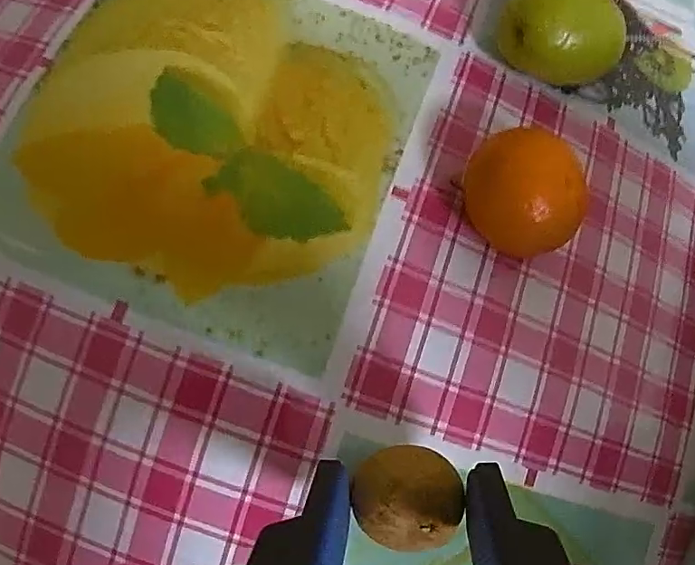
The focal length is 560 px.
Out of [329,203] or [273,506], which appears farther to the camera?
[329,203]

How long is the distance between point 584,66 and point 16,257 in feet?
0.577

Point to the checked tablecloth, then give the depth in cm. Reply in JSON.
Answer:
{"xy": [31, 418], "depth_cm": 12.3}

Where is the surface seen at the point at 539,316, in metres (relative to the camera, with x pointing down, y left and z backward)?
(0.010, -0.057, -0.159)

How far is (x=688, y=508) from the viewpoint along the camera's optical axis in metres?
0.157

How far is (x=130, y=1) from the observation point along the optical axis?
153mm

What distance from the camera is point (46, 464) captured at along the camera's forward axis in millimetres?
121

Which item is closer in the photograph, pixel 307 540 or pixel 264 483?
pixel 307 540

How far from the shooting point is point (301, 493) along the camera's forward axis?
0.133 meters

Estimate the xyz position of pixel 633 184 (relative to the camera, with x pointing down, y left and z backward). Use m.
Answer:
(-0.037, -0.101, -0.178)

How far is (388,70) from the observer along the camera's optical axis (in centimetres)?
16.6

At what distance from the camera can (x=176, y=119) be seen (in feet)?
0.486

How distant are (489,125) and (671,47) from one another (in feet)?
0.382

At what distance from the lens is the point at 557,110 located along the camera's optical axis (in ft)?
0.584

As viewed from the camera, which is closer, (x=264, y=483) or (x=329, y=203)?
(x=264, y=483)

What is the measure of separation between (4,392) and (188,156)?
80 mm

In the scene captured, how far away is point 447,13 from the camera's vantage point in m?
0.177

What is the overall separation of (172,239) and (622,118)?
162 mm
